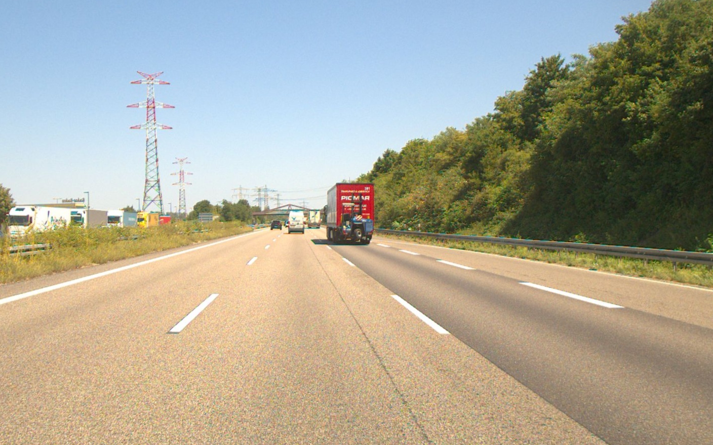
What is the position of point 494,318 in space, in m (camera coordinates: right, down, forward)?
(2.18, 1.45, 13.05)

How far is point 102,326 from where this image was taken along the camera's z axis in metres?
11.6

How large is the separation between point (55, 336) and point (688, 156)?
28246mm

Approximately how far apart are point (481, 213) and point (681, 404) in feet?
175

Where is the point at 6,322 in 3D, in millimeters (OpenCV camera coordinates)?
(-5176, 1423, 11874)

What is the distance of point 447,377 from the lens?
319 inches

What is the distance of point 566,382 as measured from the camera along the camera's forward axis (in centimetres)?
791

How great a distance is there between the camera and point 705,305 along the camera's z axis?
15.3 meters

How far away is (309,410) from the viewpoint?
21.8 ft

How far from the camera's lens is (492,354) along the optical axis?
9.60 m

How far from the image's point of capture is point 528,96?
219ft

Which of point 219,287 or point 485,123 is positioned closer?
point 219,287

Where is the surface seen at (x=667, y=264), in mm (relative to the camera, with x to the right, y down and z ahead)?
(9850, 1271, 26478)

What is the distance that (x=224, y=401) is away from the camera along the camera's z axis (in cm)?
699

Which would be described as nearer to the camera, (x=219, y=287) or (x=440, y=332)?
(x=440, y=332)

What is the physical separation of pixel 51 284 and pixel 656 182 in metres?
24.7

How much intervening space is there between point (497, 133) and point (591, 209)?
80.4 ft

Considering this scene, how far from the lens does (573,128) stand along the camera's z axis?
42987 mm

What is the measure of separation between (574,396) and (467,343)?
10.3ft

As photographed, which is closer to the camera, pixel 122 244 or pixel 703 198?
pixel 703 198

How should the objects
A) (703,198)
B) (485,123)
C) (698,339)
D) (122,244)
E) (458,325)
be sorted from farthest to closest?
(485,123) → (122,244) → (703,198) → (458,325) → (698,339)

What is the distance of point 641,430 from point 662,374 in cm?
247

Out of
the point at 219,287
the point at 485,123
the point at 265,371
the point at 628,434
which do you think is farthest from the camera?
the point at 485,123
